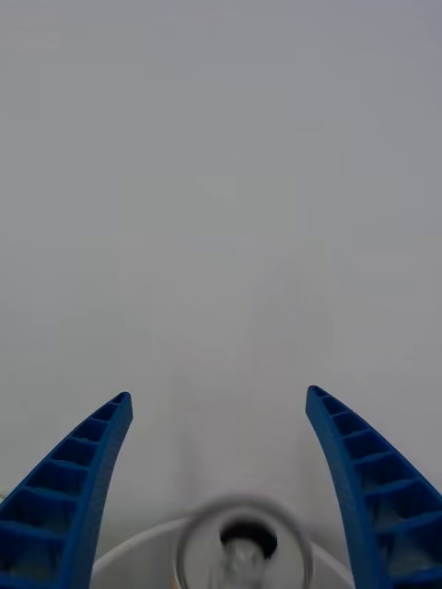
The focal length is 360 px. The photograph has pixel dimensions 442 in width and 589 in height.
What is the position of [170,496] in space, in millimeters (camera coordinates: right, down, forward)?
(-33, 140, 252)

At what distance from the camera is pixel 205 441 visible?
230mm

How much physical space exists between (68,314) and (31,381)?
0.181 ft

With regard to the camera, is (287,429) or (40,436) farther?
(40,436)

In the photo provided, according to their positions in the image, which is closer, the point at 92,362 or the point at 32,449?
the point at 92,362

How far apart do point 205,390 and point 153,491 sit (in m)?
0.093

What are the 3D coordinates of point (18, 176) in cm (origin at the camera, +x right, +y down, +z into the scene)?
(-12.4, -7.6, 22.4)

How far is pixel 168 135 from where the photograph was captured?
210mm

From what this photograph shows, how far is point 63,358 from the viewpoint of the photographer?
0.234 m

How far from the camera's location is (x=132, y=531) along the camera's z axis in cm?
26.4

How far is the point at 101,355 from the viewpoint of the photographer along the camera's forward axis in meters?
0.231

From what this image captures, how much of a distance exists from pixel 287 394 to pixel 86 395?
13.0cm

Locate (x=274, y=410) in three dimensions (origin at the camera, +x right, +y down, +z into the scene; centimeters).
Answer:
(3.5, 6.9, 22.0)

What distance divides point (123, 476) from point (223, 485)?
0.234 ft

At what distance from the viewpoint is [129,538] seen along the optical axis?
26.2cm

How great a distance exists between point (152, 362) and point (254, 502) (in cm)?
11.8

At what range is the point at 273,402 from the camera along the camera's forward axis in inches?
8.65

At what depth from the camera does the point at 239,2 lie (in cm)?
19.6

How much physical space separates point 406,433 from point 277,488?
87 mm

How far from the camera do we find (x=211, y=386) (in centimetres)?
22.4

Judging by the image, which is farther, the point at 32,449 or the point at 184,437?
the point at 32,449
